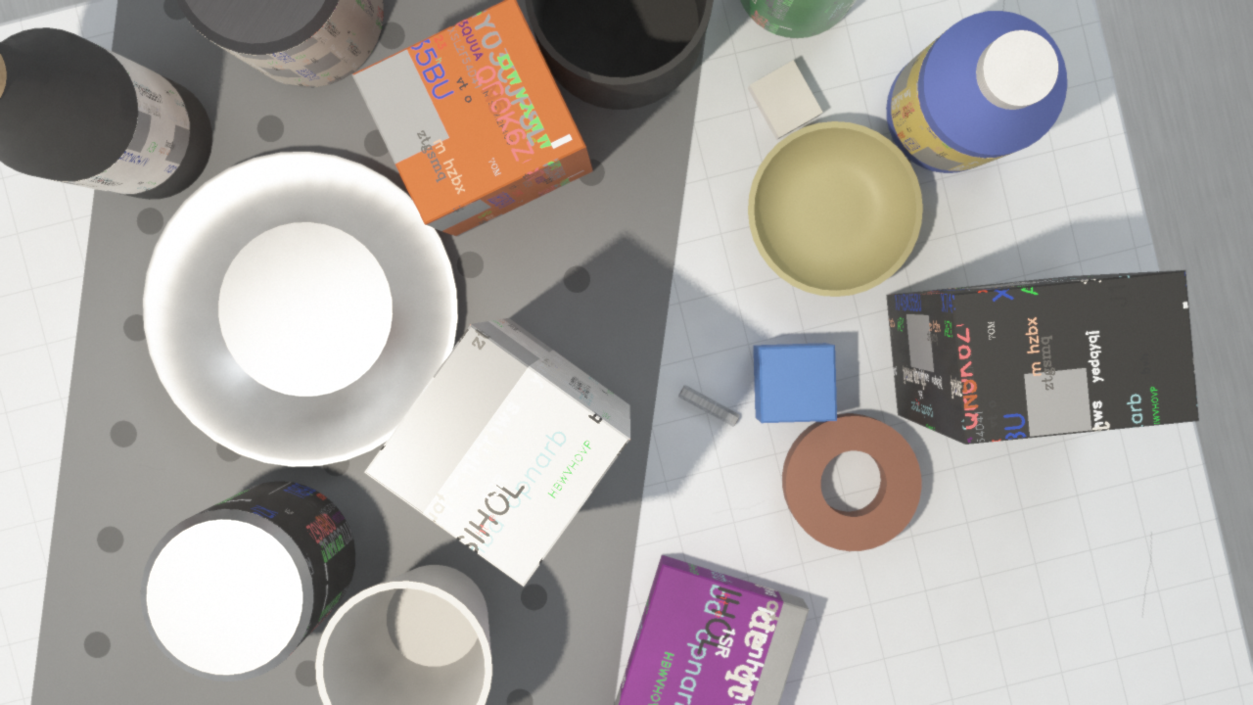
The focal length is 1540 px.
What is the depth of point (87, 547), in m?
0.764
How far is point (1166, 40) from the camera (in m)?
1.543
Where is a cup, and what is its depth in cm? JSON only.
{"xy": [408, 643], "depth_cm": 76.1}
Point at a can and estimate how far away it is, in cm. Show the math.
Position in the image: (247, 580)
Edge pixels: (212, 506), (288, 656)
Apparent span = sqrt((288 - 212)**2 + (656 - 506)**2) = 168 px
Actual span ~ 7.2 cm
Distance = focal length * actual span / apparent span = 1540 * 7.2 / 168 = 66.0 cm
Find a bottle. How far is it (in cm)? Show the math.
Position in the image: (977, 93)
Edge pixels: (949, 28), (1001, 157)
Apparent span = sqrt((1001 - 949)**2 + (157 - 28)**2) = 139 px
Actual span ~ 5.9 cm
Distance = focal length * actual span / apparent span = 1540 * 5.9 / 139 = 65.4 cm
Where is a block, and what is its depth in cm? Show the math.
Position in the image: (795, 383)
Edge pixels: (755, 384), (835, 381)
Apparent span = sqrt((835 - 755)**2 + (384 - 381)**2) = 80 px
Actual span ~ 3.8 cm
Distance = focal length * actual span / apparent span = 1540 * 3.8 / 80 = 73.2 cm
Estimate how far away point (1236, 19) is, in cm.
154.2
